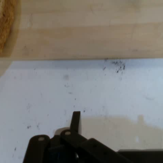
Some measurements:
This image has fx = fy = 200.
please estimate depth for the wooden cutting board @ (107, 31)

The depth is 307mm.

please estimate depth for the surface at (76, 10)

The depth is 319mm.

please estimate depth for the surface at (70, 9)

The depth is 321mm.

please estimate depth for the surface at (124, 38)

The depth is 302mm.

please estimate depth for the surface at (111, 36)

The depth is 306mm.

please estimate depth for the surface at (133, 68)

The depth is 302mm.

